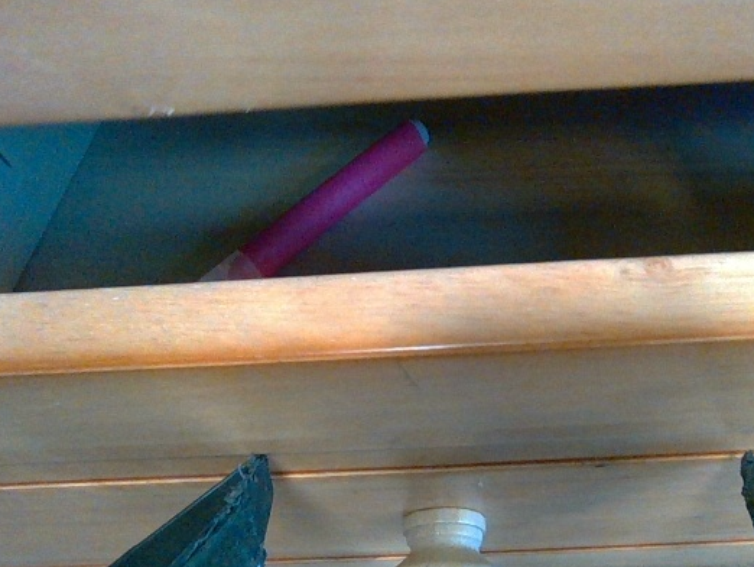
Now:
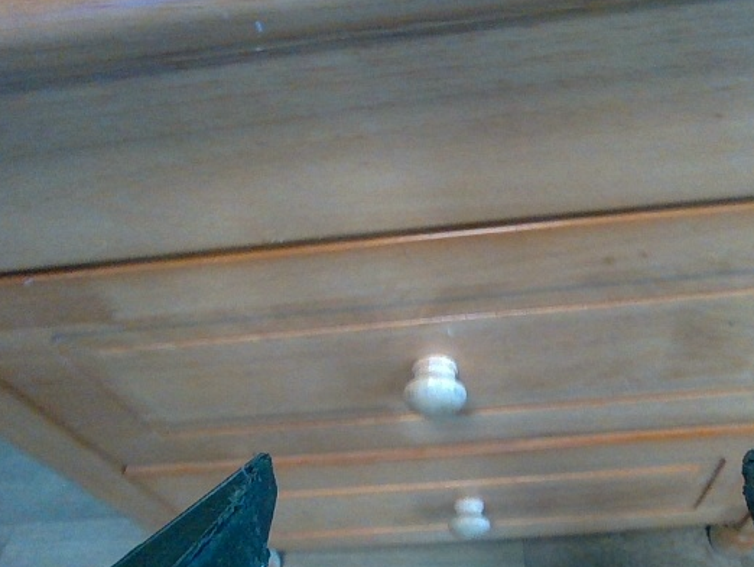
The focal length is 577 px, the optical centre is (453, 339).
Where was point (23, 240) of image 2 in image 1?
out of view
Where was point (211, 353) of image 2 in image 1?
hidden
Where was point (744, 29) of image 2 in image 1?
out of view
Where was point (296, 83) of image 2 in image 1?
out of view
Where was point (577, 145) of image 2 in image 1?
out of view
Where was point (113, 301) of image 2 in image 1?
out of view
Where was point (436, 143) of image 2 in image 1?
out of view
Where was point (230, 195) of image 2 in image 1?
out of view
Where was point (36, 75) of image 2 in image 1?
out of view
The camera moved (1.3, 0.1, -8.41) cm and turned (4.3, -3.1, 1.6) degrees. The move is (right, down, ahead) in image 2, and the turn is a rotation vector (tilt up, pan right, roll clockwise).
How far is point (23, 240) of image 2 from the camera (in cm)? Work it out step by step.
Same point in image 1: out of view, so can't triangulate
Estimated depth ≈ 17.7 cm
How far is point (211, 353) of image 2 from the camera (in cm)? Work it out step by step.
Same point in image 1: hidden, so can't triangulate
Estimated depth ≈ 22.6 cm
